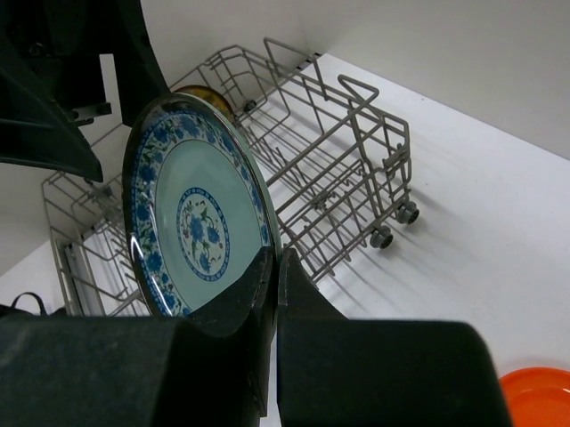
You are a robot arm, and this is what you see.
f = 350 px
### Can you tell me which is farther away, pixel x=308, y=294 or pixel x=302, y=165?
Pixel x=302, y=165.

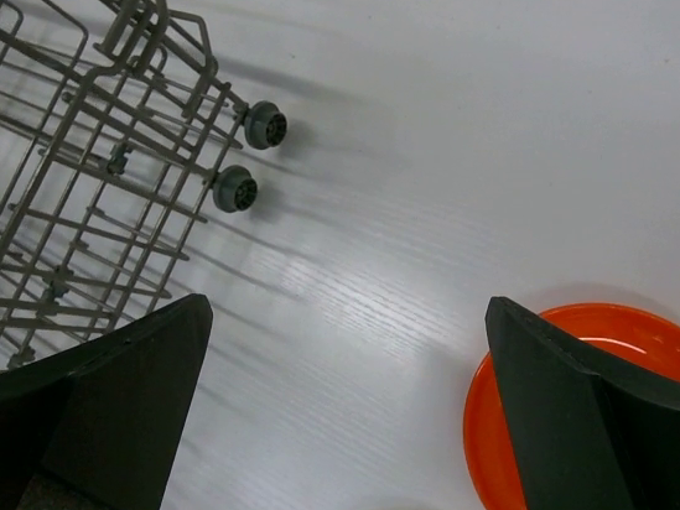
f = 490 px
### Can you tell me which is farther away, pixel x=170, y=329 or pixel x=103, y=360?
Pixel x=170, y=329.

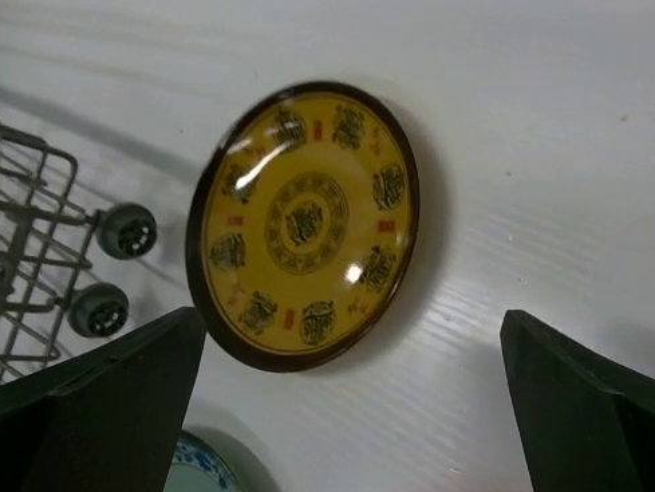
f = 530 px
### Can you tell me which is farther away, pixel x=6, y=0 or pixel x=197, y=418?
Pixel x=6, y=0.

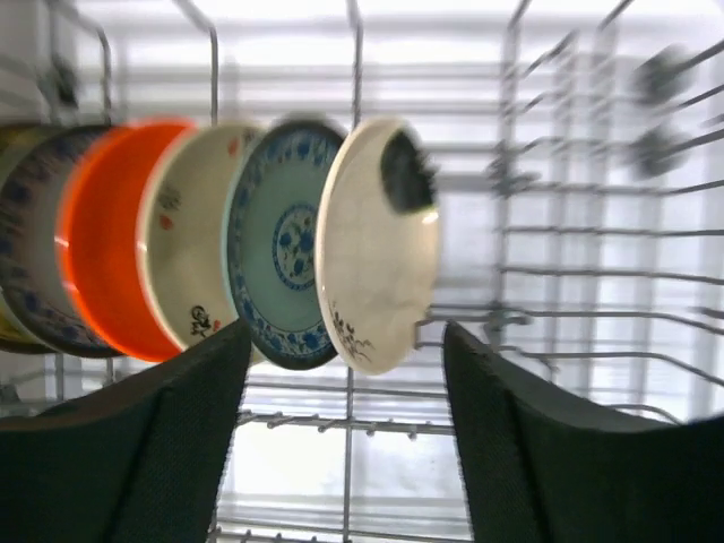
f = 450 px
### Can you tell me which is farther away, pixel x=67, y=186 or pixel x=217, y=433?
Pixel x=67, y=186.

